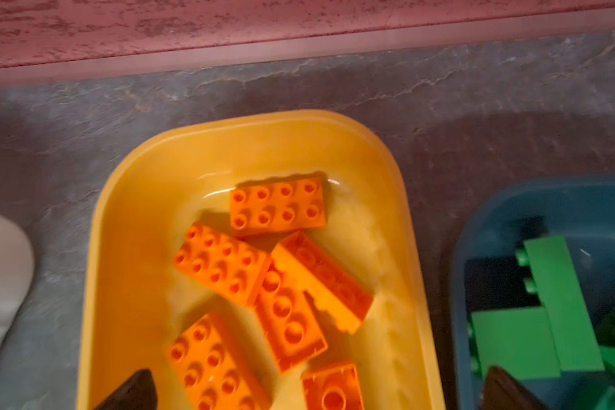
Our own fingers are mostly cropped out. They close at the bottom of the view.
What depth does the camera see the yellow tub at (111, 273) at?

178 mm

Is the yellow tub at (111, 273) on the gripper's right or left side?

left

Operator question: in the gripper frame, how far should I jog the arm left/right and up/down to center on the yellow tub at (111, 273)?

105 mm to the left; 25 mm down

